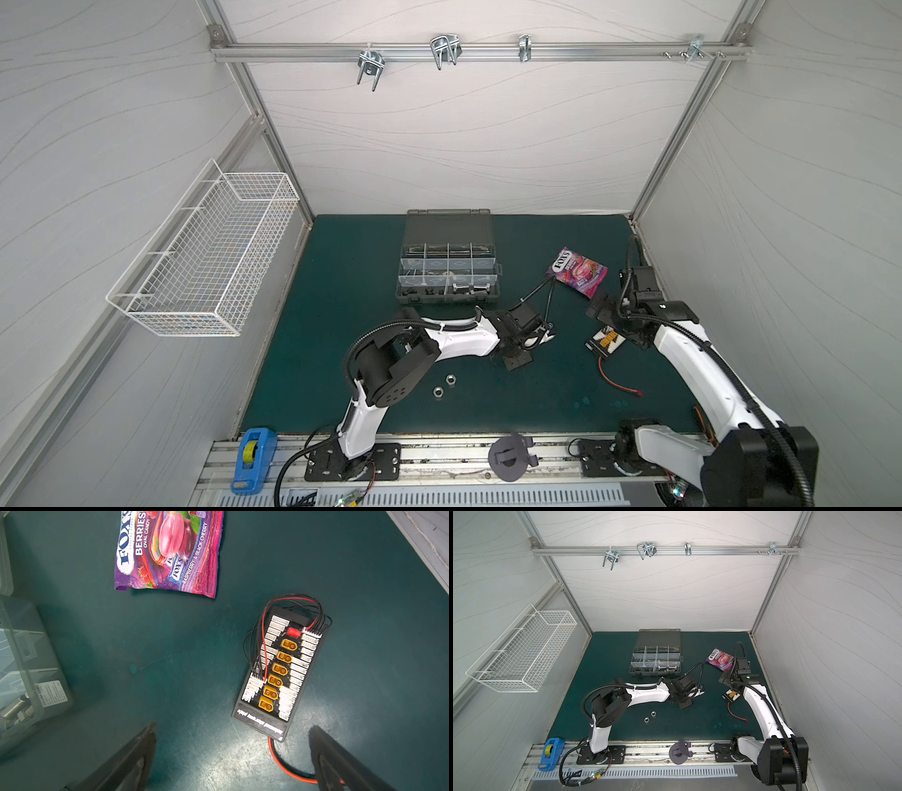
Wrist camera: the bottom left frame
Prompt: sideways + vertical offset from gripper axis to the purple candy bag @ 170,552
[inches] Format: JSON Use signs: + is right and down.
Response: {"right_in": -3.0, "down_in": -3.8}

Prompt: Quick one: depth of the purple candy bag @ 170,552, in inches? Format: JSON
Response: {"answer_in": 7.9}

